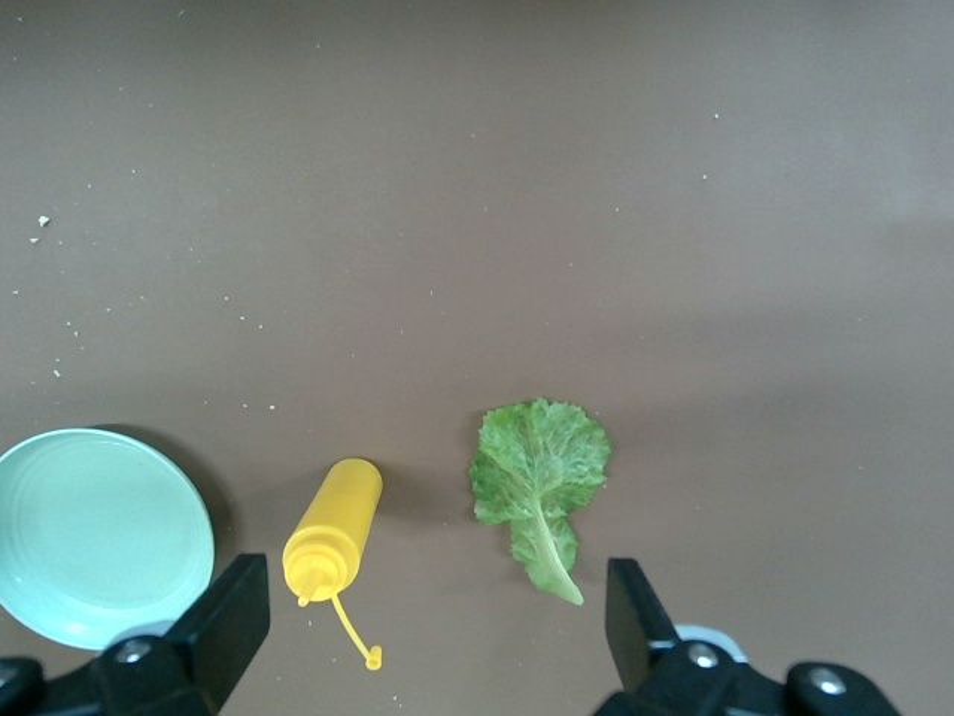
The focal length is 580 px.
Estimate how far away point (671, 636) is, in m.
0.114
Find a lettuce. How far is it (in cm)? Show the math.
Pixel: (541, 455)
Edge pixels: (521, 561), (550, 403)
Span in pixels = sqrt((550 - 521)^2 + (561 - 403)^2) = 161 px
Real span: about 13.7 cm
Depth = focal length * real span / span in pixels = 580 * 13.7 / 161 = 49.4 cm
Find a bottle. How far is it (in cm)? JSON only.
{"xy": [322, 552], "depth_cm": 34.5}
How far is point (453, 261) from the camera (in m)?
0.460
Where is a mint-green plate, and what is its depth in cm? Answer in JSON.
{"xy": [108, 552], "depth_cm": 49.8}
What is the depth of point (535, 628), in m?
0.520
